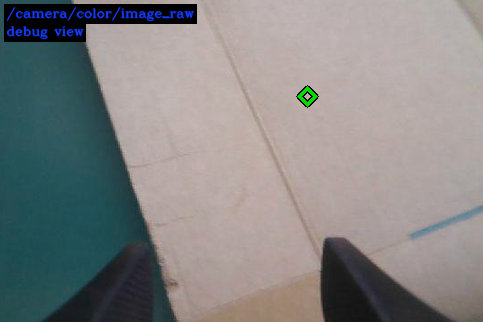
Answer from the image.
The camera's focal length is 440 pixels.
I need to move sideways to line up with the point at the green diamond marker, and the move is 5.6 centimeters right.
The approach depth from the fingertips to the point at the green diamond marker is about 21.9 centimeters.
